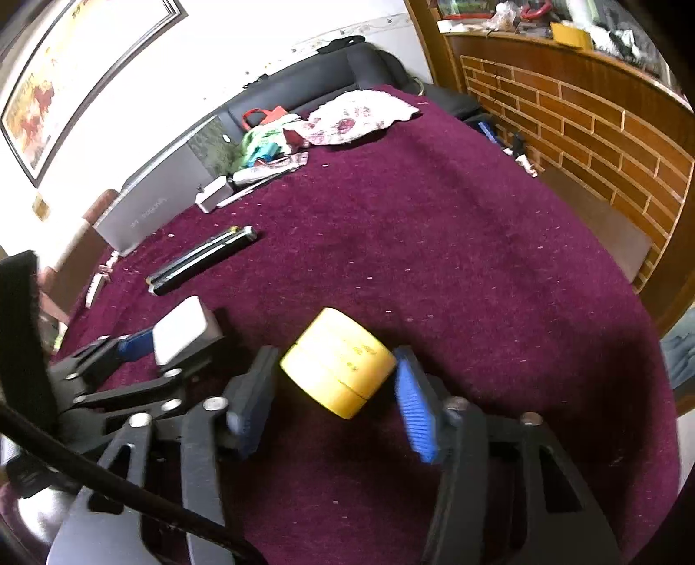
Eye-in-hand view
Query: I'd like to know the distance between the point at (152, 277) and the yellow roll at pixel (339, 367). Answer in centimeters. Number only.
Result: 27.6
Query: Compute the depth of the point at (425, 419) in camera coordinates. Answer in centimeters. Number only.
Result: 7.0
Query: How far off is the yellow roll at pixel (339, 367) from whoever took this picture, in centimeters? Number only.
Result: 9.3
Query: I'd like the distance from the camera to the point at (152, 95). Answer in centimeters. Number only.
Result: 100.1
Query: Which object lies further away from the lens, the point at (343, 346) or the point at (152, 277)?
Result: point at (152, 277)
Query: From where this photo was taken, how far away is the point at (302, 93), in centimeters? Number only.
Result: 103.8
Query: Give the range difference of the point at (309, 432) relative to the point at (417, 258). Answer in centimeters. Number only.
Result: -3.7
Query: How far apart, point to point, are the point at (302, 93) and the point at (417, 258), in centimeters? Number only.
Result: 128.4
